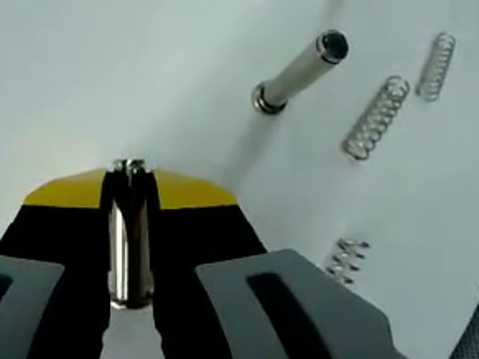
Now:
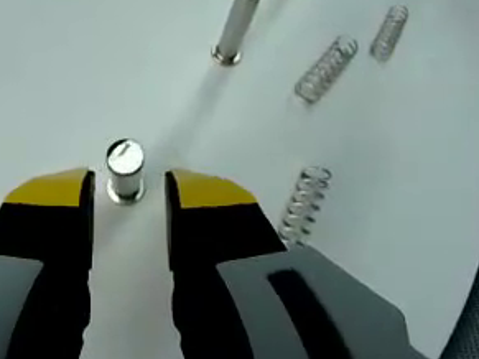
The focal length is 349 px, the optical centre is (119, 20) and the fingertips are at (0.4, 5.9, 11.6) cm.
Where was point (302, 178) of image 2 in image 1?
[342, 244]
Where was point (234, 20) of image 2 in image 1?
[294, 77]
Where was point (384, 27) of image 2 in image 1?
[431, 60]
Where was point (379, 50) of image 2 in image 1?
[425, 89]
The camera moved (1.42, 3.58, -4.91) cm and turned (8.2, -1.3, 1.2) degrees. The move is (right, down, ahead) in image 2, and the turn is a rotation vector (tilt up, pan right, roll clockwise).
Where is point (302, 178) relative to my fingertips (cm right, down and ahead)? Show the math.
In image 1: (342, 244)
Lens distortion: too large to triangulate
Depth by eye ~ 14.3 cm
Right of the camera ~ 9.0 cm
Down from the camera ~ 7.8 cm
From the fingertips = (right, down, depth) - fingertips = (9.0, 7.8, 14.3) - (0.4, 5.9, 11.6) = (8.6, 1.9, 2.7) cm
Between the fingers? no
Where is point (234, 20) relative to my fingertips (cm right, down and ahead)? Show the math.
In image 1: (294, 77)
Lens distortion: large, but it has little effect on this depth
Without the rotation = (294, 77) rotated by (-8.2, 1.3, -1.2) degrees = (312, 127)
Parallax in y = 127 - 20 = 107 px
Pixels from centre = 127 - 20 = 107 px
Depth = (focal length * move down - pixels from centre * move ahead) / parallax = (349 * 3.58 - 107 * (-4.91)) / 107 = (1249.42 - (-525.37)) / 107 = 1774.79 / 107 = 16.6 cm
Right of the camera ~ 5.7 cm
Down from the camera ~ 0.0 cm
From the fingertips = (right, down, depth) - fingertips = (5.7, 0.0, 16.6) - (0.4, 5.9, 11.6) = (5.3, -5.9, 5.0) cm
Between the fingers? no
